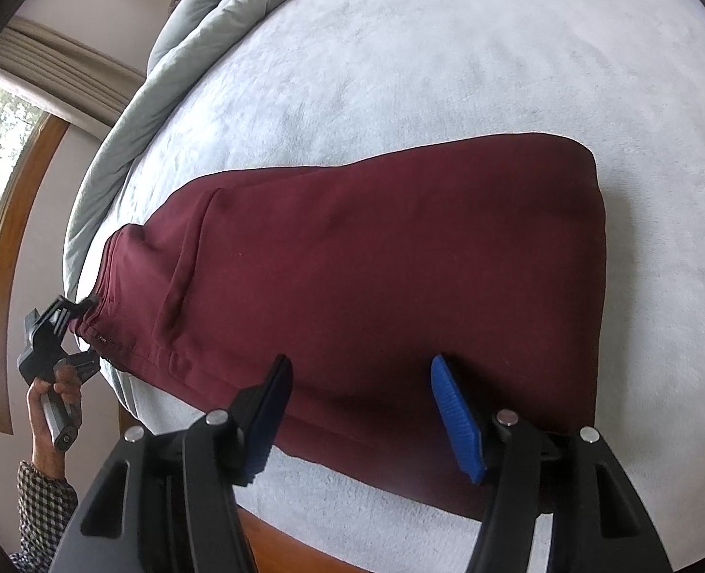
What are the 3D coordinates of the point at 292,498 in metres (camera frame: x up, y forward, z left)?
(-0.148, 0.168, 0.044)

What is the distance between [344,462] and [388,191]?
0.15 m

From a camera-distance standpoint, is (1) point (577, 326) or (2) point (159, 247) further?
(2) point (159, 247)

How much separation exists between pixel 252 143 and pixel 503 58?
0.858ft

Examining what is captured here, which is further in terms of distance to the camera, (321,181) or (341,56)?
(341,56)

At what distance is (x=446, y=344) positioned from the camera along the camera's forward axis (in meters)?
0.12

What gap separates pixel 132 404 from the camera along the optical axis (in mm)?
304

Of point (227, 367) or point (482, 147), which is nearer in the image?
point (482, 147)

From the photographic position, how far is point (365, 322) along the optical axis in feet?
0.47

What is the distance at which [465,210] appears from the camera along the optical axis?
0.13 metres

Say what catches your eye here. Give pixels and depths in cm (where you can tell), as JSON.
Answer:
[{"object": "walls", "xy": [66, 174]}, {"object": "beige curtain", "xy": [57, 53]}, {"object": "grey-green duvet", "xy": [134, 116], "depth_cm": 49.8}]

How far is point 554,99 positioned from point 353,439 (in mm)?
238

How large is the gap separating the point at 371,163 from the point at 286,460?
0.20m

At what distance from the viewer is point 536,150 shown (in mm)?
112

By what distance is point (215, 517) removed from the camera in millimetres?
42

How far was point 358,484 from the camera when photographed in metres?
0.15

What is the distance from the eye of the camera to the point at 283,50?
366mm

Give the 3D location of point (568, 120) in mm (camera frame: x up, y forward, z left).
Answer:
(102, 125, -130)
